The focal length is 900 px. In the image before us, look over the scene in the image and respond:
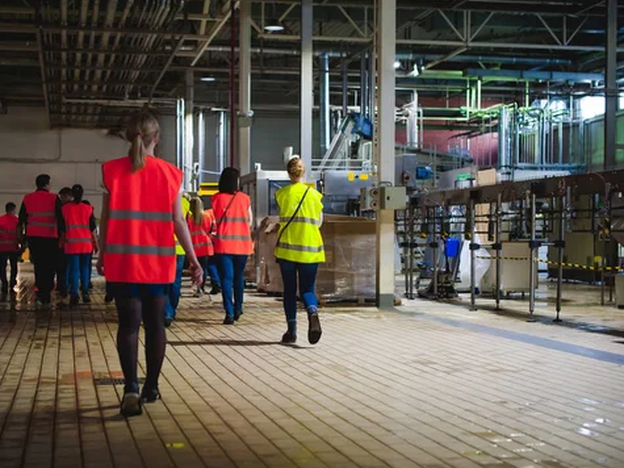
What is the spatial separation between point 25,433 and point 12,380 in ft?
5.94

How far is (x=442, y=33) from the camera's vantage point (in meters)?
25.1

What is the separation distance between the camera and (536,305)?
45.3 feet

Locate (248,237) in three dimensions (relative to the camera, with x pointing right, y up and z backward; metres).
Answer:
(-0.70, -0.04, -9.94)

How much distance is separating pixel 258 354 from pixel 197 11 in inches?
585

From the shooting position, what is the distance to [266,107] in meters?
32.4

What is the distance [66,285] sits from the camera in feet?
44.2

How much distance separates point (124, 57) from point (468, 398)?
17750mm

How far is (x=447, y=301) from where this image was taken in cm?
1449

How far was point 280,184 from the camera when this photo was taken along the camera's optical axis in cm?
1802

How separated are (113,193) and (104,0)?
12.1 metres

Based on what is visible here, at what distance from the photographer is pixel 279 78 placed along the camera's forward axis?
30.6 meters

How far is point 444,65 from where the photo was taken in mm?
29592

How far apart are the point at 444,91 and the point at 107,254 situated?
27690 mm

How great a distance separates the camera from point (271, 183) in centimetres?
1774

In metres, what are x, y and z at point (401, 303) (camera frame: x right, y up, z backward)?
(1.33, -1.03, -13.49)

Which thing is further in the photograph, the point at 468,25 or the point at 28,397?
the point at 468,25

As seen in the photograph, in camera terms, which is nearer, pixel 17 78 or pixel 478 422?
pixel 478 422

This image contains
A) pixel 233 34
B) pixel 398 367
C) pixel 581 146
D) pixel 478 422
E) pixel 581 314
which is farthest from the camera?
pixel 581 146

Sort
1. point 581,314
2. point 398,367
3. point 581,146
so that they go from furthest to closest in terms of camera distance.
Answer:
point 581,146 → point 581,314 → point 398,367

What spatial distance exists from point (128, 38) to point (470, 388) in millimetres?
15918

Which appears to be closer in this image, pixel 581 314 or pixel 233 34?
pixel 581 314

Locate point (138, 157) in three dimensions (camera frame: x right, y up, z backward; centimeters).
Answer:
(-100, 44, -516)
